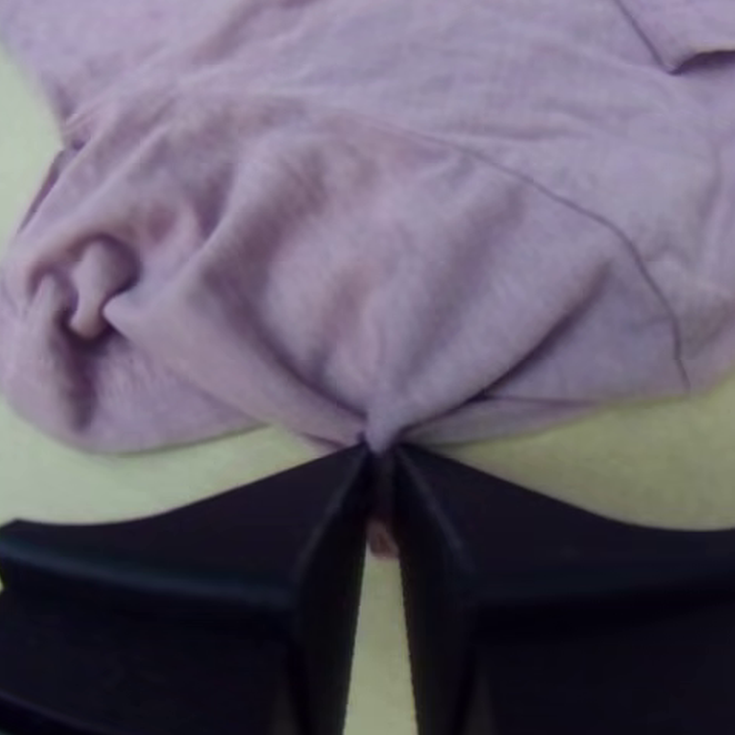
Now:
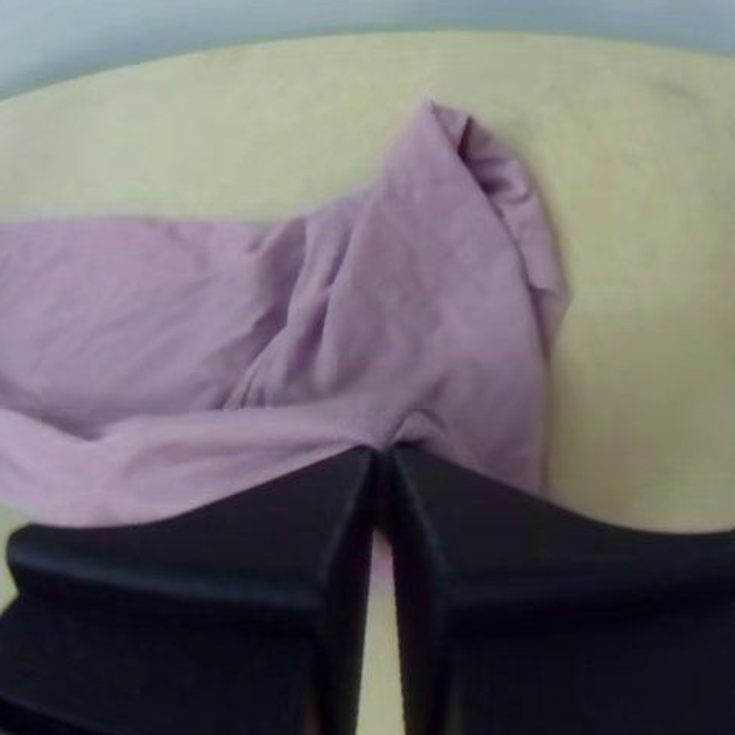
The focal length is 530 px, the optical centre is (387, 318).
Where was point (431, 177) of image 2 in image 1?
out of view
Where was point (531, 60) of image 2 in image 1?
out of view
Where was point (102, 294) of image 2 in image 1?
out of view
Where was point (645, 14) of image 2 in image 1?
out of view
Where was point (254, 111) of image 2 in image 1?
out of view
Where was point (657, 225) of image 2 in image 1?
out of view
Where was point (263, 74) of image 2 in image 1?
out of view
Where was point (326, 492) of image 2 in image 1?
on the gripper
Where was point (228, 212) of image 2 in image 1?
out of view
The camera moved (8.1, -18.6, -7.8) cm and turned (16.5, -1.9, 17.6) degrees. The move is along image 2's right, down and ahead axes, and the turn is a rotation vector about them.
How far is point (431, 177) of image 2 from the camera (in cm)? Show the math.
Same point in image 1: out of view, so can't triangulate
Depth ≈ 24.8 cm
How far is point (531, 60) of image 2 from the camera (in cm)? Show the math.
Same point in image 1: out of view, so can't triangulate
Depth ≈ 28.1 cm
